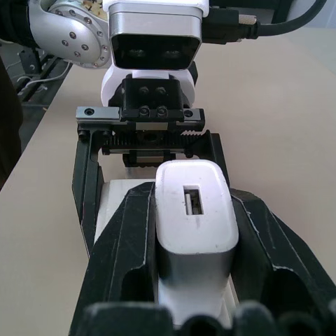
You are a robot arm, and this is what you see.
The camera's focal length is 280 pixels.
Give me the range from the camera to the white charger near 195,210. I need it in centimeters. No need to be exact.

Its depth is about 8 cm.

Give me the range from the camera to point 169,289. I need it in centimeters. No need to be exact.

Its depth is about 8 cm.

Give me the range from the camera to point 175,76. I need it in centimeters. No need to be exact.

Its depth is about 18 cm.

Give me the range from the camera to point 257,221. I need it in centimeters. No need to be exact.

Its depth is about 7 cm.

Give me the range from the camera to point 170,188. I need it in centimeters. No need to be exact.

Its depth is about 8 cm.

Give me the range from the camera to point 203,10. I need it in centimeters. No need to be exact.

Its depth is about 12 cm.

